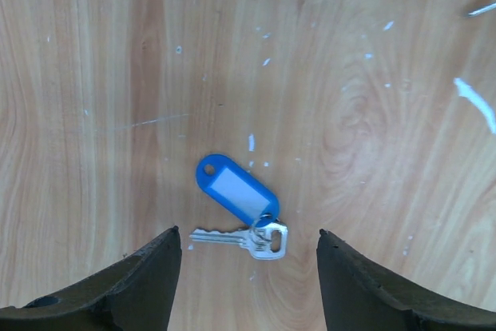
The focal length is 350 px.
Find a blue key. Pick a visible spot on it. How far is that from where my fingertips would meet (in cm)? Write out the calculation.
Where the fingertips would meet: pixel (249, 235), depth ≈ 14.9 cm
Blue key: pixel (228, 184), depth ≈ 17.6 cm
Ahead = object depth − fingertip depth = 17.6 − 14.9 = 2.7 cm
Right of the fingertips ≈ -1.1 cm
Down from the fingertips ≈ -2.3 cm
Distance = √(ahead² + right² + down²) = √(2.7² + (-1.1)² + (-2.3)²) = 3.7 cm
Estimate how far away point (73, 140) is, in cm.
17.7
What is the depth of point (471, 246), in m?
0.19
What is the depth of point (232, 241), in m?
0.19
